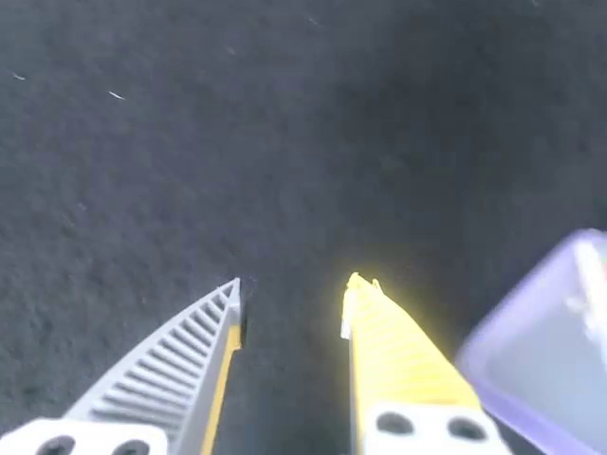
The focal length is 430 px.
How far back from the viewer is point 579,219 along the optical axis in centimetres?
24.7

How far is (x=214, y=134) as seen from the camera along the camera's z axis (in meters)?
0.228

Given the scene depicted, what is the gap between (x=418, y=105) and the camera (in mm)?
231

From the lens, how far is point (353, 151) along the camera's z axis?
0.234 meters

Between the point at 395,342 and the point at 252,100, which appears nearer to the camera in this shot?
the point at 395,342

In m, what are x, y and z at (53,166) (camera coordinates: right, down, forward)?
(-0.125, -0.029, 0.226)

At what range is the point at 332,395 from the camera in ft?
0.853

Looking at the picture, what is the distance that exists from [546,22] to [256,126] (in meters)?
0.162

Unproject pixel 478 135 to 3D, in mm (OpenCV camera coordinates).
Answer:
(101, -47, 235)

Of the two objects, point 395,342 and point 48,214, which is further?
point 48,214

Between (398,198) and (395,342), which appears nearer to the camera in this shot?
(395,342)

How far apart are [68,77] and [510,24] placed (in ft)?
0.751

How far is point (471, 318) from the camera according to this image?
0.838ft

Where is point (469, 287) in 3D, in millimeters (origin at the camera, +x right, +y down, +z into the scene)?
(103, 38, 251)

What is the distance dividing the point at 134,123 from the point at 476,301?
0.707 feet

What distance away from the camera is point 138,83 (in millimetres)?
221

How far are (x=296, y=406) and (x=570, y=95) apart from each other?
0.769 feet

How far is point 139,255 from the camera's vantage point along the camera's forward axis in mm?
237

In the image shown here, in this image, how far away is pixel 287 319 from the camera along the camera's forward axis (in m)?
0.249

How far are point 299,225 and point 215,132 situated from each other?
67 millimetres

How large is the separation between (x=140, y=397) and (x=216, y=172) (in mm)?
160
